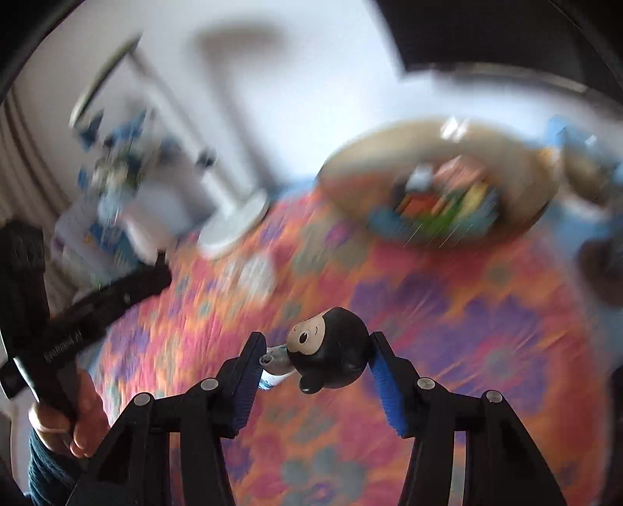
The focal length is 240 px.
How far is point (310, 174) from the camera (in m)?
0.460
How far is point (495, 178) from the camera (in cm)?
22.6
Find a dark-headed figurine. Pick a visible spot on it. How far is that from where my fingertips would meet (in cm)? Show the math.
Where the fingertips would meet: at (316, 342), depth ≈ 12.9 cm
Dark-headed figurine: at (329, 346), depth ≈ 10.2 cm
Forward = object depth − fingertip depth = 10.2 − 12.9 = -2.7 cm
Right of the fingertips ≈ 0.6 cm
Down from the fingertips ≈ -0.5 cm
Total distance = √(forward² + right² + down²) = √((-2.7)² + 0.6² + (-0.5)²) = 2.8 cm
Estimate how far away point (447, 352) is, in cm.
15.4
